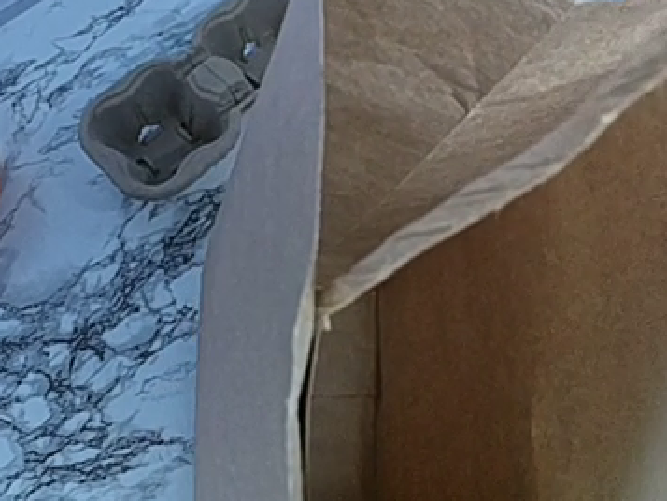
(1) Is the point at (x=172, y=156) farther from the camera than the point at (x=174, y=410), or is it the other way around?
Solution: the point at (x=172, y=156)
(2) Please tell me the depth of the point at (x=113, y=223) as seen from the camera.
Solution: 17.7 inches
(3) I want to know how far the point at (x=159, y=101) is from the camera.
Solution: 18.1 inches
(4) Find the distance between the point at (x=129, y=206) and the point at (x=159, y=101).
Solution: 3.3 inches
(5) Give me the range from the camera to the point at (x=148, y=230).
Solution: 17.6 inches
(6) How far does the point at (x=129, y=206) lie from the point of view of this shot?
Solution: 17.9 inches
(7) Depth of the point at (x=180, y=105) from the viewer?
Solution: 18.3 inches
